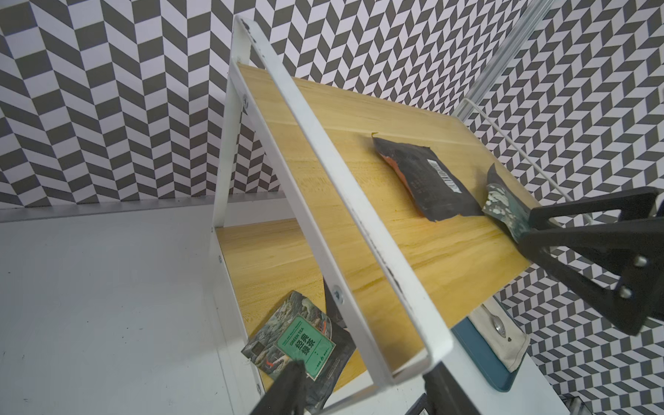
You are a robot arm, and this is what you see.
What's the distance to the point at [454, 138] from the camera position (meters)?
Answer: Its depth is about 0.277 m.
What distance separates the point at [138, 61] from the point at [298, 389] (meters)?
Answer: It comes to 0.391 m.
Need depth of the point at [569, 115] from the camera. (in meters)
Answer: It's 0.538 m away.
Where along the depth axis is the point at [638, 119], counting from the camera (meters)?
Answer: I'd say 0.457 m.
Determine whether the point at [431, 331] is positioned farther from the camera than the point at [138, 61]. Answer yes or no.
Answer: No
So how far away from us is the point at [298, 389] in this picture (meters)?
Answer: That's 0.081 m.
